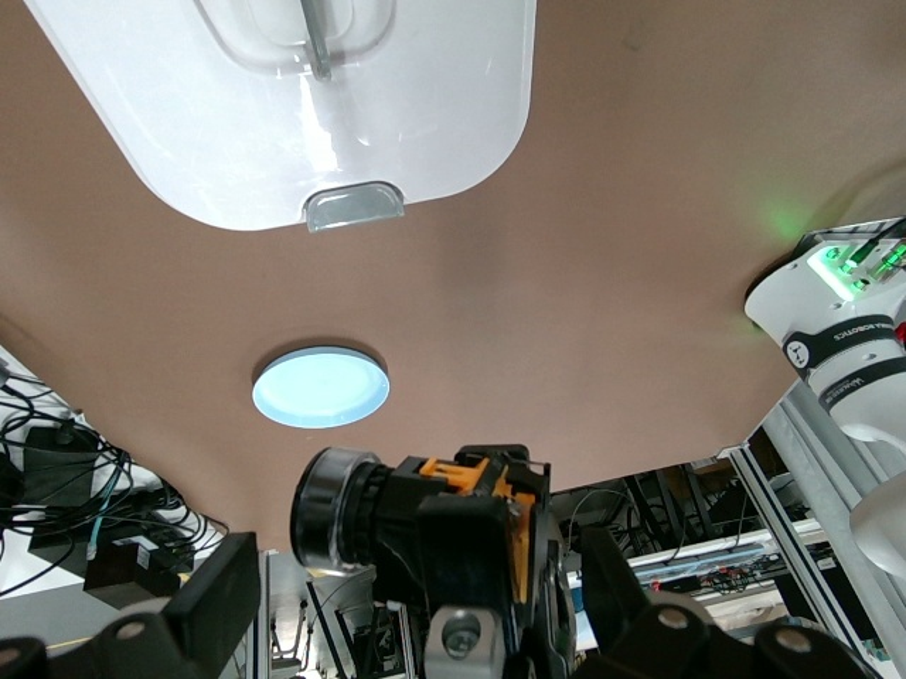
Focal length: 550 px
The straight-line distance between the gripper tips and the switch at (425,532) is 56 mm.
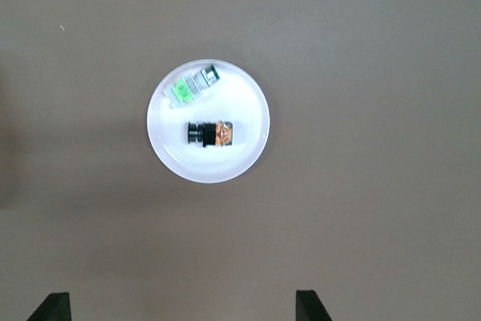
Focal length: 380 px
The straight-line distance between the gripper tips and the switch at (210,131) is 416 mm.
